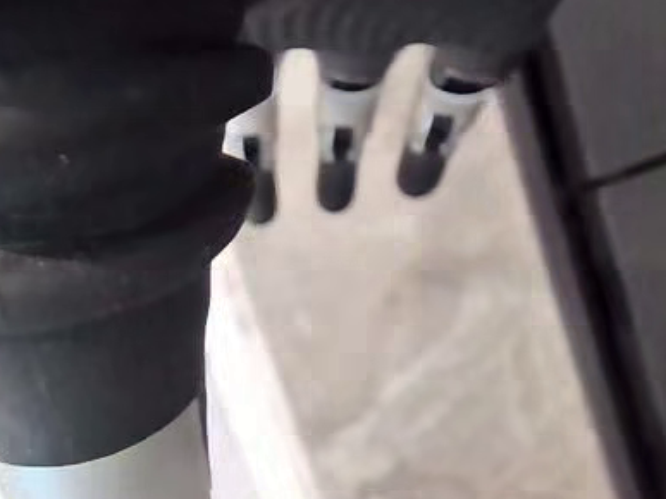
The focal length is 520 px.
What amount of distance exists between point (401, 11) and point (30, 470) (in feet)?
0.29

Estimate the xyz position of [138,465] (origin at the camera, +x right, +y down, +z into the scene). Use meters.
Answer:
(-0.028, 0.031, 0.072)

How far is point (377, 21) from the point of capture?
0.09m

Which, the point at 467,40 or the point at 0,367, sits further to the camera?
the point at 467,40

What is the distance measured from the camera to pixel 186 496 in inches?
3.25

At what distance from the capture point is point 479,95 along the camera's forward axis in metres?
0.13

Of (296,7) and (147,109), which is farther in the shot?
(296,7)

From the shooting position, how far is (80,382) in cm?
6.3

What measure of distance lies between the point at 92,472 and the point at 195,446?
0.02m

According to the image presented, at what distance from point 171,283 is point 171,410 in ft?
0.08

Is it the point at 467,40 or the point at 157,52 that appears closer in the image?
the point at 157,52

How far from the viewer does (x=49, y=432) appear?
0.07m

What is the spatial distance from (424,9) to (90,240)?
0.208 ft

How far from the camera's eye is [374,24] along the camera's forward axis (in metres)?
0.09

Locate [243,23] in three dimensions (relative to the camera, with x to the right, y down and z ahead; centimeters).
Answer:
(-1.1, -2.8, 6.6)

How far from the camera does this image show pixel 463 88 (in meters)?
0.12

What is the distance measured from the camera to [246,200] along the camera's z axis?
71 mm

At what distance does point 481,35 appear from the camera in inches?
3.85

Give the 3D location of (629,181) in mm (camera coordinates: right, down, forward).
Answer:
(186, -42, 345)
